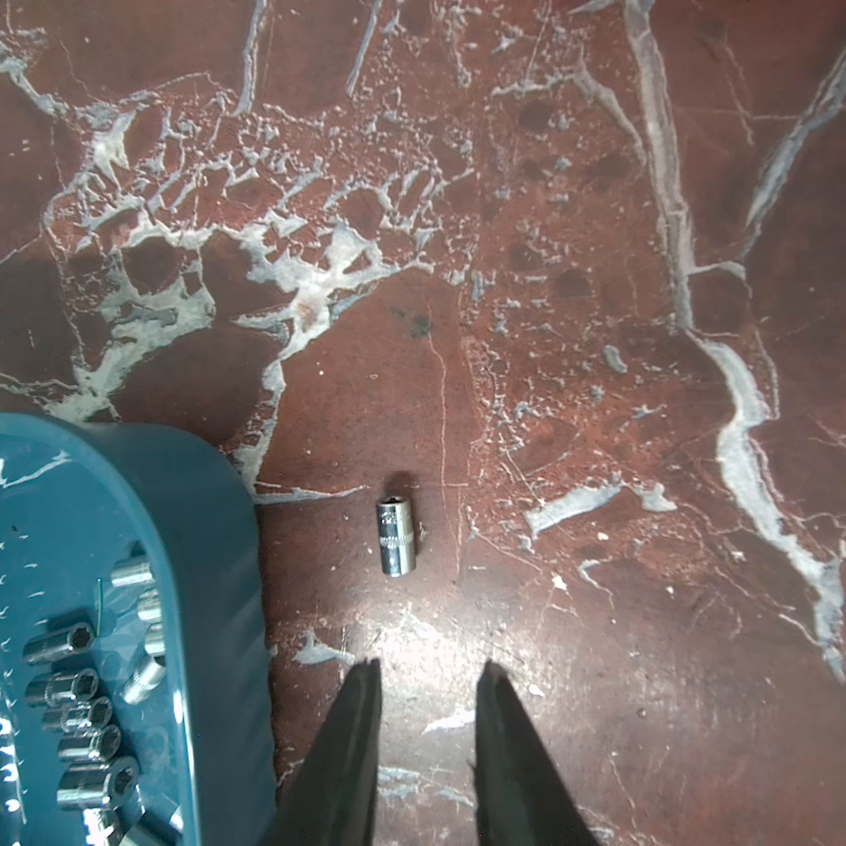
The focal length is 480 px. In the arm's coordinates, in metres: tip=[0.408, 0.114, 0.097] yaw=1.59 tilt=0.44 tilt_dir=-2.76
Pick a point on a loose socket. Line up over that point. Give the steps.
Loose socket: pixel (396, 536)
Going straight down, the gripper lands at: (463, 550)
Gap right in the image ≈ -0.023 m
Gap up in the image ≈ 0.007 m
Image right, in the arm's axes = (cos(yaw), sin(yaw)) = (cos(1.59), sin(1.59)) = (-0.019, 1.000)
Image up, in the arm's axes = (-sin(yaw), cos(yaw)) = (-1.000, -0.019)
Move = gap right * image right + gap up * image up = -0.023 * (-0.019, 1.000) + 0.007 * (-1.000, -0.019) = (-0.007, -0.023) m
Target = tip + move = (0.408, 0.114) + (-0.007, -0.023) = (0.401, 0.091) m
Length of the move = sqrt((-0.007)^2 + (-0.023)^2) = 0.024 m
Already lined up (within 0.02 m)? 0.024 >= 0.02, so no
